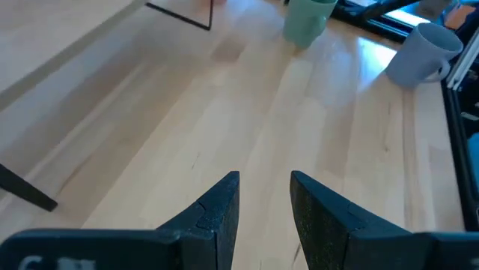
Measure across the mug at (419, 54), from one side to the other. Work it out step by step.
Real size ≈ 9.4 cm
Opposite edges: (403, 43), (446, 73)
Size in pixels = sqrt((446 - 403)^2 + (73 - 43)^2) = 52 px
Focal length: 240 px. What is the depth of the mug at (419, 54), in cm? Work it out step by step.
Distance = focal length * real size / size in pixels = 240 * 9.4 / 52 = 43.4 cm
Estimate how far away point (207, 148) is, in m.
0.349
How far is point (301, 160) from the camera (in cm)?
36.7
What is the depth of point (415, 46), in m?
0.449
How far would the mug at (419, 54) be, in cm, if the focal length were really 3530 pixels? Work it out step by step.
Distance = focal length * real size / size in pixels = 3530 * 9.4 / 52 = 638.1 cm
